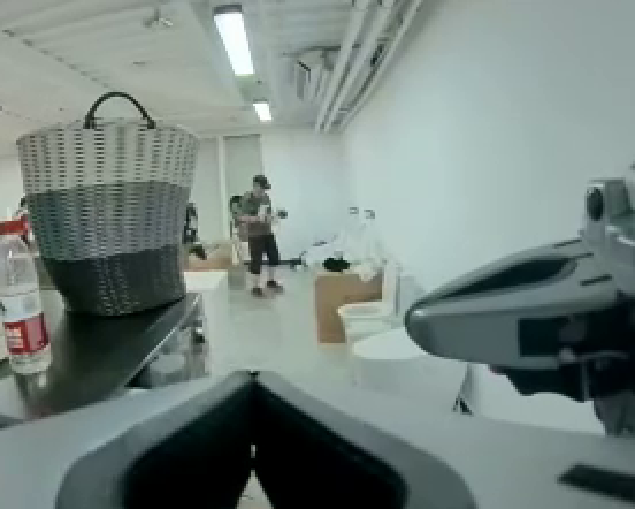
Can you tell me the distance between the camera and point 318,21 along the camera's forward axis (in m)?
2.586

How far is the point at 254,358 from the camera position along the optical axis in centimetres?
285.0

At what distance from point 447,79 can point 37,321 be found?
2328 millimetres

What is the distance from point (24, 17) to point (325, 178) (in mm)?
3764

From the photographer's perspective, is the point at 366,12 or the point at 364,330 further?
the point at 364,330

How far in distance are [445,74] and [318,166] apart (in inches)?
102.91

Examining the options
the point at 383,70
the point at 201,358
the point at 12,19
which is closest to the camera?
the point at 201,358

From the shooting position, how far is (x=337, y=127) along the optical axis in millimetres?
4489

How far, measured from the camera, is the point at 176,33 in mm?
2507

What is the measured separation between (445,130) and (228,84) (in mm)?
2373

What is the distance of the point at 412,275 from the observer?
296.3 cm

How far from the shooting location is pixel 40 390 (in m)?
0.361

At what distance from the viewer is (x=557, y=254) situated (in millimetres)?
185

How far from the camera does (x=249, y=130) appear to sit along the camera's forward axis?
4.352 m

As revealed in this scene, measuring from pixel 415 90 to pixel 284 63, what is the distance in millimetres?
1561

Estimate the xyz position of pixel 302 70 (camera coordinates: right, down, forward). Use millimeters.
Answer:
(-100, -1891, 3285)

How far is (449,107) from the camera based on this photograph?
2036 millimetres

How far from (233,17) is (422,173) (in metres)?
1.751

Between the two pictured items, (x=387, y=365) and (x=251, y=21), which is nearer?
(x=387, y=365)

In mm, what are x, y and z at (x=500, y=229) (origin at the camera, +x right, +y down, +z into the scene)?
(917, -106, 1706)

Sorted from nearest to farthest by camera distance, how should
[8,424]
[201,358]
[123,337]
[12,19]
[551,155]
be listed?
1. [8,424]
2. [123,337]
3. [201,358]
4. [551,155]
5. [12,19]

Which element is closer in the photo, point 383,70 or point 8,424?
point 8,424

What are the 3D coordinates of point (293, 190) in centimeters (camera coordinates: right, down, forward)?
(-30.3, -83.9, 449.2)
